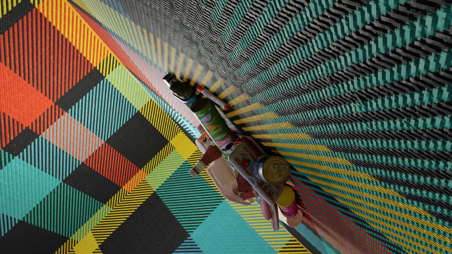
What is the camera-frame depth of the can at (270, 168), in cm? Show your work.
Edge pixels: (252, 169), (289, 169)
True size across the view ≈ 10.3 cm
Size in pixels = 289 - 252 = 37 px
Focal length ≈ 320 px
Depth = focal length × true size / size in pixels = 320 × 10.3 / 37 = 89.1 cm
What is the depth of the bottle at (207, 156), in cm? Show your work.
Edge pixels: (217, 145), (194, 177)
True size across the view ≈ 13.8 cm
Size in pixels = √((217 - 194)² + (177 - 145)²) = 39 px
Depth = focal length × true size / size in pixels = 320 × 13.8 / 39 = 113.2 cm
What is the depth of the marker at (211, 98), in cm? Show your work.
Edge pixels: (197, 86), (229, 109)
True size across the view ≈ 11.1 cm
Size in pixels = √((229 - 197)² + (109 - 86)²) = 39 px
Depth = focal length × true size / size in pixels = 320 × 11.1 / 39 = 91.1 cm
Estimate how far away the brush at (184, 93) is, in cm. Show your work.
Edge pixels: (172, 83), (195, 100)
True size across the view ≈ 9.9 cm
Size in pixels = √((195 - 172)² + (100 - 83)²) = 29 px
Depth = focal length × true size / size in pixels = 320 × 9.9 / 29 = 109.2 cm
